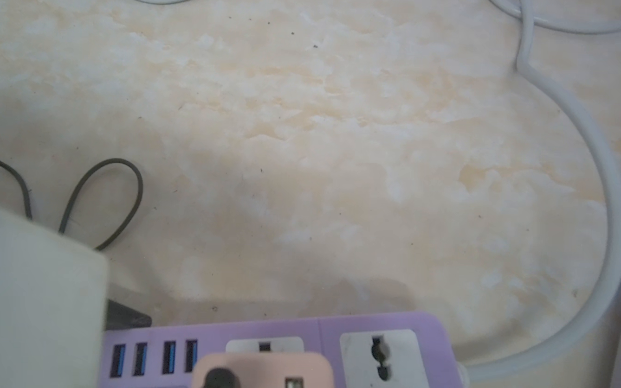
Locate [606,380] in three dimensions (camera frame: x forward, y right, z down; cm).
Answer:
(16.9, 14.0, 8.4)

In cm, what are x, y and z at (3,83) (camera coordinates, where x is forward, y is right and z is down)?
(19.4, -21.8, -7.4)

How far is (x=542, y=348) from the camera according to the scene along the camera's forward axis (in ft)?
0.561

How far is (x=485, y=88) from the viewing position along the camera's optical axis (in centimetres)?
25.1

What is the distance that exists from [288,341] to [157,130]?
15.1 cm

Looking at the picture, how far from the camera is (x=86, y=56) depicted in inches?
8.49

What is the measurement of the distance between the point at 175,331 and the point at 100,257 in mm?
87

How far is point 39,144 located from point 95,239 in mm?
79

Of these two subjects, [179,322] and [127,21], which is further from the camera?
[127,21]

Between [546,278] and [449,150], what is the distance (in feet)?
0.278

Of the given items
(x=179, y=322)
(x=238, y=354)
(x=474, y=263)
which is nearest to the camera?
(x=238, y=354)

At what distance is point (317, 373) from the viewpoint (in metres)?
0.077

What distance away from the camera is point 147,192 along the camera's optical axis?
6.86 inches

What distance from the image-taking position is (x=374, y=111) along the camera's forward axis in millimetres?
228

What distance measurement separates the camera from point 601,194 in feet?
0.724

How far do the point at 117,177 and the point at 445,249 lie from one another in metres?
0.196

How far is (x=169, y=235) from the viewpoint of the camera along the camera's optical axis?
16.5cm

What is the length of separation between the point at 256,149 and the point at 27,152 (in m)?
0.146

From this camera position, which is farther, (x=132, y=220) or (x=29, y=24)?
(x=29, y=24)

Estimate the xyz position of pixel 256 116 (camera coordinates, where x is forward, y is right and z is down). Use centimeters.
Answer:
(21.2, -3.8, -4.8)

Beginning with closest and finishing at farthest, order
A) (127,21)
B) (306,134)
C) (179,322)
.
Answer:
(179,322)
(306,134)
(127,21)

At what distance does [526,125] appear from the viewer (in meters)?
0.239

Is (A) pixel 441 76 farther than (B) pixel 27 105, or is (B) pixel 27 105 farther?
(A) pixel 441 76
